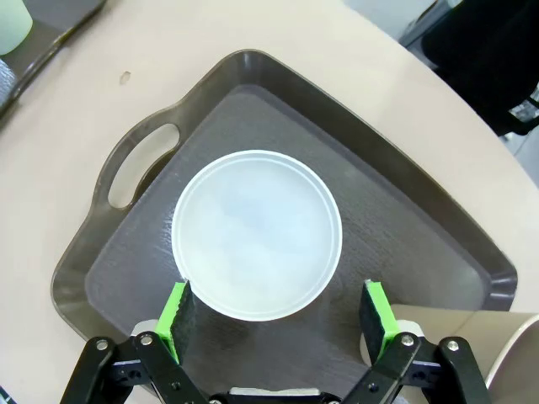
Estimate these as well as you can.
need width of the white-grey bowl
Round it. Don't use digits. Answer: Four inches
Give me the depth of the dark woven mat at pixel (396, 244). Round it. Don't use digits. Answer: Ten inches
Which lies at the greater depth: the tan-brown cup or the white-grey bowl? Answer: The white-grey bowl
